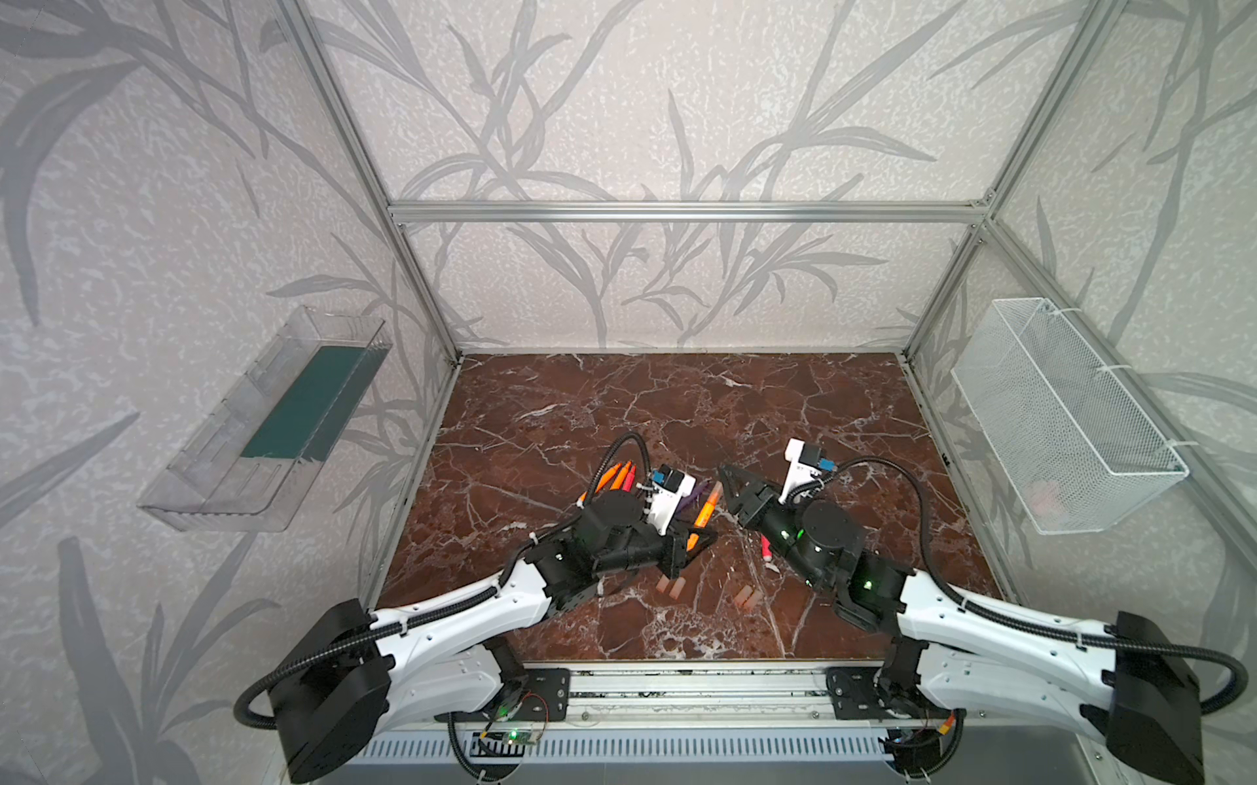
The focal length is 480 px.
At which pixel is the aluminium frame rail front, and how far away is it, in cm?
(602, 696), 76.1 cm
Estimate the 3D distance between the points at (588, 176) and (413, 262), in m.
0.431
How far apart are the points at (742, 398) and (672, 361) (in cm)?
20.4
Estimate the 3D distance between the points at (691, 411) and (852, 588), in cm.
59.7
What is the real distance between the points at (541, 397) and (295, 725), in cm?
78.1
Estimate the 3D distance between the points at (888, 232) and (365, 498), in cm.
119.4
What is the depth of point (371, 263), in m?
0.950
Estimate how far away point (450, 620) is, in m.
0.478
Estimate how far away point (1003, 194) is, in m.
0.925
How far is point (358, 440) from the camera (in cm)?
91.0
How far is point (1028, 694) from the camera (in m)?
0.524
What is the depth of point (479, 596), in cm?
50.9
